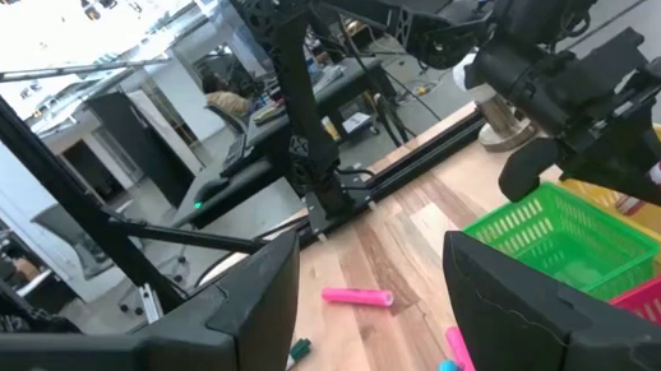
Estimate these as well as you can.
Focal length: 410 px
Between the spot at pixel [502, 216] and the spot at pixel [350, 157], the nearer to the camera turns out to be the spot at pixel [502, 216].
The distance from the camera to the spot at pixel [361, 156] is 130.9 in.
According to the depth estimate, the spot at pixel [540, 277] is 3.0 in from the camera.
